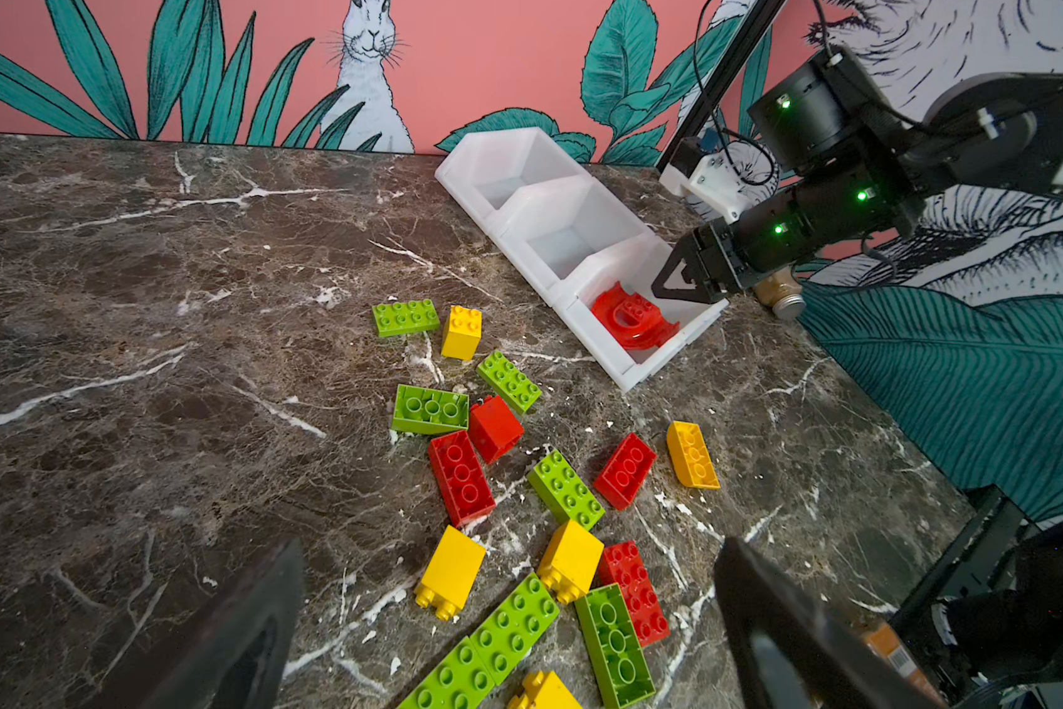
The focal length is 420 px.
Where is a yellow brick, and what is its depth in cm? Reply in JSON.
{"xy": [572, 556], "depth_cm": 31.8}
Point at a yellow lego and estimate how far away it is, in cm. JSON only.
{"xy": [451, 574], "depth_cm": 28.4}
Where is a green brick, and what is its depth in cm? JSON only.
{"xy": [614, 650], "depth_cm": 29.6}
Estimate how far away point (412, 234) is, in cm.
52.2
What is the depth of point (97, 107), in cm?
46.1
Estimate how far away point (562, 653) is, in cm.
30.4
